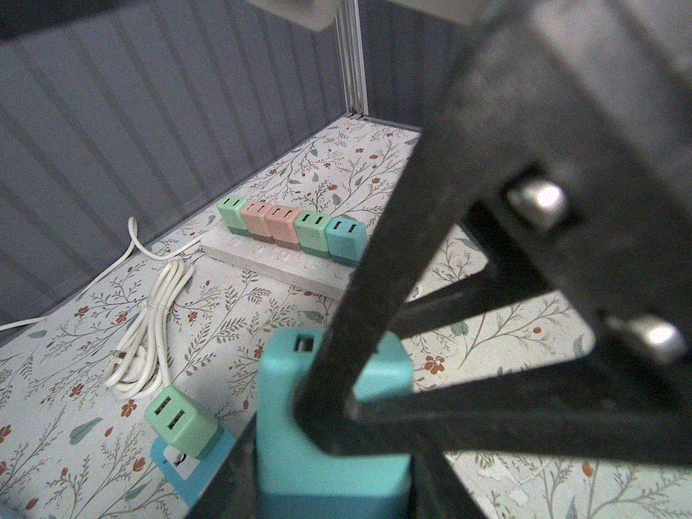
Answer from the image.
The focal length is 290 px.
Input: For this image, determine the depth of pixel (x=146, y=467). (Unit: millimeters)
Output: 254 mm
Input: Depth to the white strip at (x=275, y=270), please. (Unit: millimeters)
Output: 361 mm
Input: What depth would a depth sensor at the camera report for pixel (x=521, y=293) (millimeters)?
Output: 102 mm
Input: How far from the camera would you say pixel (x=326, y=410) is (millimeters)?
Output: 63 mm
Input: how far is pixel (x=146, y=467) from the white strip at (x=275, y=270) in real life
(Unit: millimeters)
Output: 215 mm
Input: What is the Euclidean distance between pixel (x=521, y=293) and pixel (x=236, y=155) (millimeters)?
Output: 588 mm
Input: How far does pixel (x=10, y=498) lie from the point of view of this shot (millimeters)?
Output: 251 mm
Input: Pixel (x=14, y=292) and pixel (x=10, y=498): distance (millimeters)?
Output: 280 mm
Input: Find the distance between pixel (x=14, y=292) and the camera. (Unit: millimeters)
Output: 400 mm
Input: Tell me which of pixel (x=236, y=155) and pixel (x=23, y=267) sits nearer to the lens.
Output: pixel (x=23, y=267)
